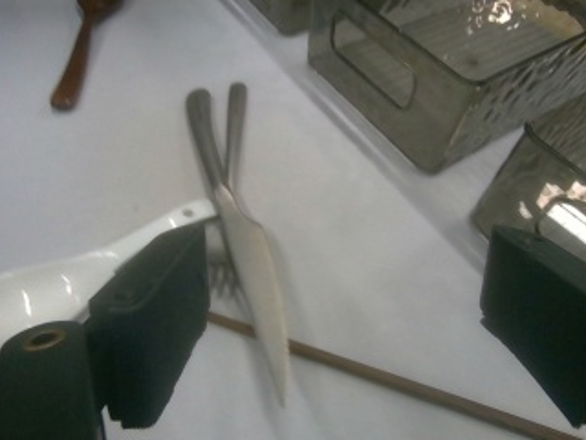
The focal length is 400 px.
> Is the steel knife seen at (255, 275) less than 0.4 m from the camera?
Yes.
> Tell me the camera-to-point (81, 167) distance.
0.262 m.
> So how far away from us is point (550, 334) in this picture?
0.075 m.
